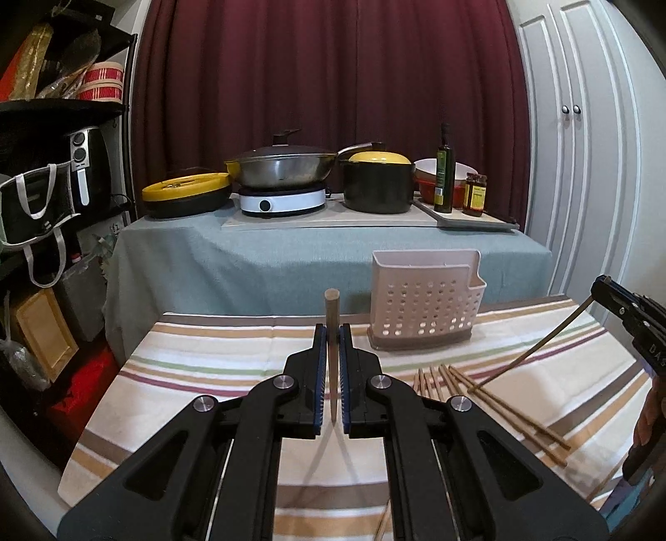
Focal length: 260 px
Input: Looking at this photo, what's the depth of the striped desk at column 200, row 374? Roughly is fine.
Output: 13 in
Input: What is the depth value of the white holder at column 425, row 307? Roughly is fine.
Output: 14 in
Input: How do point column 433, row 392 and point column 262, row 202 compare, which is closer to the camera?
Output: point column 433, row 392
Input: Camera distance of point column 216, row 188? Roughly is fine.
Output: 25 in
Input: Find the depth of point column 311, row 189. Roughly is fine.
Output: 26 in
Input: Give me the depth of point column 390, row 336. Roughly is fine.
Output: 15 in
